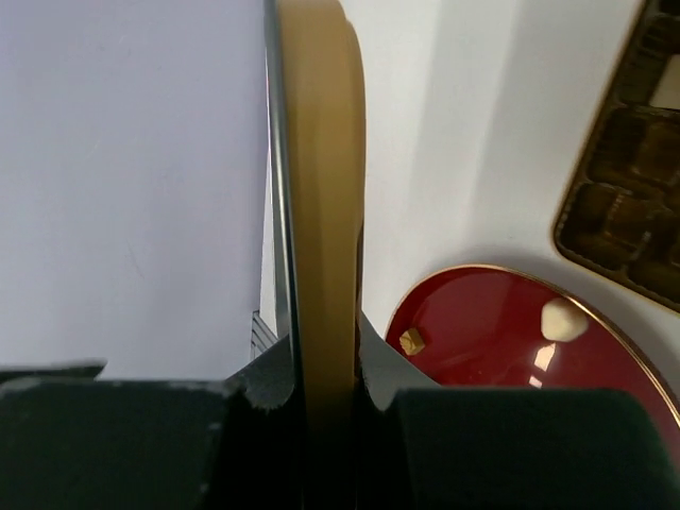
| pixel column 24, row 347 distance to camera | 668 millimetres |
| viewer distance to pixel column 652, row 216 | 231 millimetres |
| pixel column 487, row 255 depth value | 365 millimetres |
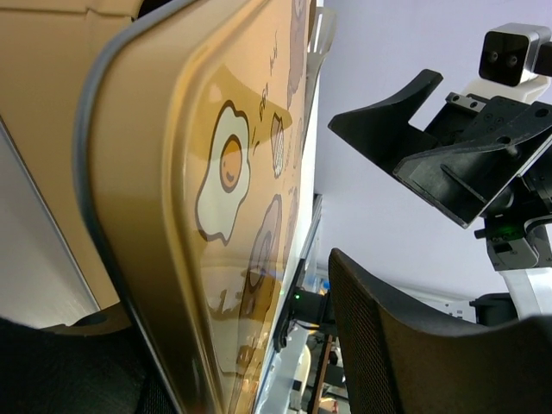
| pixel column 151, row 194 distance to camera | 55 millimetres |
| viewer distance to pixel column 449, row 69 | 622 millimetres |
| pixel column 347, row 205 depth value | 910 millimetres |
